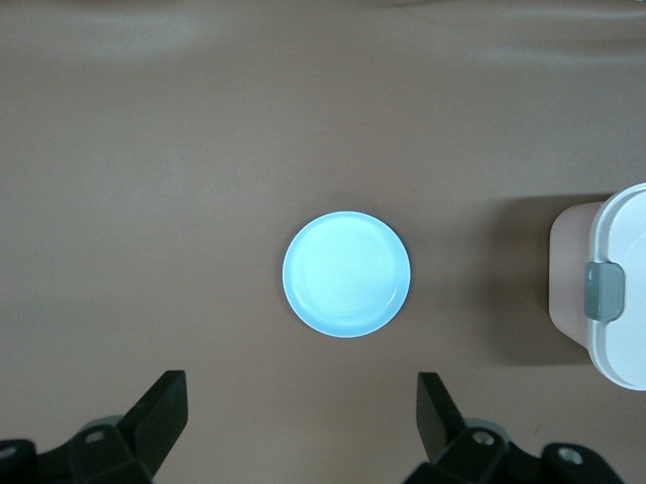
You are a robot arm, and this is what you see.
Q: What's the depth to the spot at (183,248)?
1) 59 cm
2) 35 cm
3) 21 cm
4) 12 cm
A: 1) 59 cm
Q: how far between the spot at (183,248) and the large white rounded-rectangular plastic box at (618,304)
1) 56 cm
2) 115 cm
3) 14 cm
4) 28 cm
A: 1) 56 cm
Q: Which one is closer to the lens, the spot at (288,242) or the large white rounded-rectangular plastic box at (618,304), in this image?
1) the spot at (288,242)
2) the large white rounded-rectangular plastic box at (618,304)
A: 2) the large white rounded-rectangular plastic box at (618,304)
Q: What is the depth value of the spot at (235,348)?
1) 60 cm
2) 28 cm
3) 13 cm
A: 1) 60 cm
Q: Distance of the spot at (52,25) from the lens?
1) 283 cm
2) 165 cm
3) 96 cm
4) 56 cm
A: 4) 56 cm
